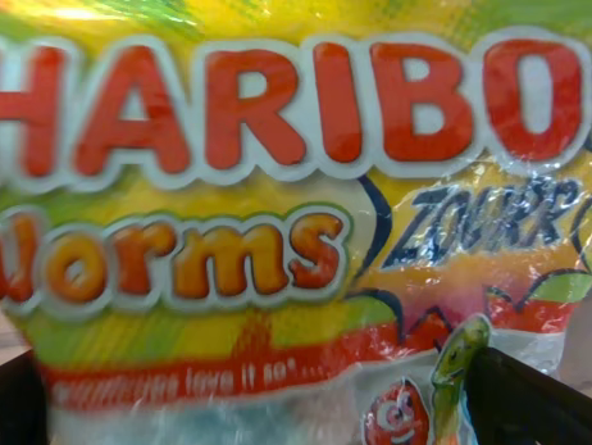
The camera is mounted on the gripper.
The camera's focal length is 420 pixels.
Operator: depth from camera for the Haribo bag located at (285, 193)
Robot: Close to 6.8 centimeters.
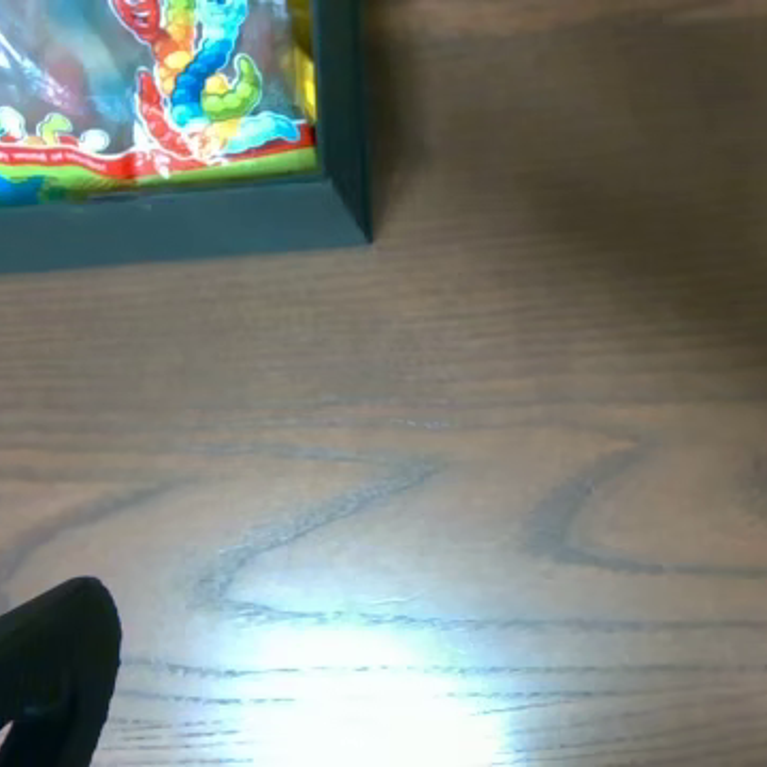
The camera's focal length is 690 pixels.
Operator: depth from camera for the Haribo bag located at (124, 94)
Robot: Close to 22.3 centimeters.
